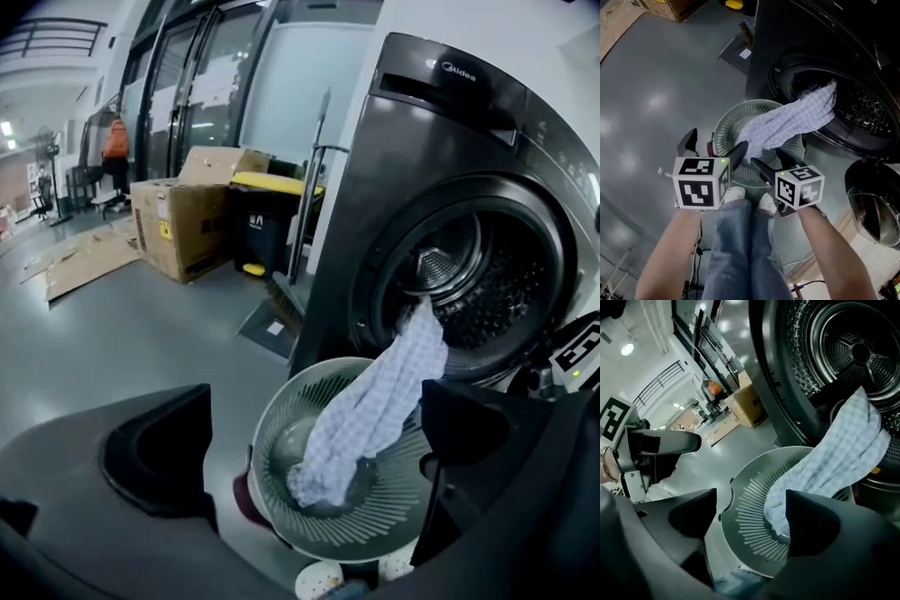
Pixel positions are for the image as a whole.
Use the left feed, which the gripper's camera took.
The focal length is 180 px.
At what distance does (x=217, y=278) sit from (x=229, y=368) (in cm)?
56.5

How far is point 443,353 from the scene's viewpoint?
12.35 inches

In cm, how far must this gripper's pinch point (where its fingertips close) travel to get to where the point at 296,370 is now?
38.9

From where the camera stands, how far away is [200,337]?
0.63m

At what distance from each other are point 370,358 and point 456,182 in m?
0.33

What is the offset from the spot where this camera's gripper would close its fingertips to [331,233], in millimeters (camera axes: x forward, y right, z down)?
(143, 29, -153)

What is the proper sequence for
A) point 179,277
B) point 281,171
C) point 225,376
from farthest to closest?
point 281,171, point 179,277, point 225,376

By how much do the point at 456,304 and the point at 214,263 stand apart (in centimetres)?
124.8

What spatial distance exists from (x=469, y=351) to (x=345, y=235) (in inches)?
17.34

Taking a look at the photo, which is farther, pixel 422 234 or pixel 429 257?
pixel 429 257

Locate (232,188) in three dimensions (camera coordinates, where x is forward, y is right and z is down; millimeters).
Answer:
(726, -323, -522)

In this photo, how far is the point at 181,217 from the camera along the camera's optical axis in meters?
0.68

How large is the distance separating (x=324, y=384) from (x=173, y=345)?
0.57 m

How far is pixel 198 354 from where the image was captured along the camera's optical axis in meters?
0.58

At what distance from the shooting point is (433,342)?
0.31 m

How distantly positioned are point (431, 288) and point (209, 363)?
91.5cm

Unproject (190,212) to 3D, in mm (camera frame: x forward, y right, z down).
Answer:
(707, -513, -401)

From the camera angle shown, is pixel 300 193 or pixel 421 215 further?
pixel 300 193

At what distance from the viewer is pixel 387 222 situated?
21.2 cm

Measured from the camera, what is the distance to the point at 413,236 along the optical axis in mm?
215

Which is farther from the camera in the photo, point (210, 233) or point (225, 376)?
point (210, 233)

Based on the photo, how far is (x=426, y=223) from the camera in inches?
7.77

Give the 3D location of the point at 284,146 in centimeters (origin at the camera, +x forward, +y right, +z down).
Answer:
(109.8, -14.1, -116.7)

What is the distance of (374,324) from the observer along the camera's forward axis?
32.1 cm

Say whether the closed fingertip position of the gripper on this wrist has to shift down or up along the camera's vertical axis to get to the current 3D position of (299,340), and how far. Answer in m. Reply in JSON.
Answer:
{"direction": "down", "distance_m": 0.041}

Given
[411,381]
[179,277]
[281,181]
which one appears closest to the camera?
[411,381]

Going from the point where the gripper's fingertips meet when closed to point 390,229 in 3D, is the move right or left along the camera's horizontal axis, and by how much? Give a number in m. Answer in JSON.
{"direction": "right", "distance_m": 0.110}
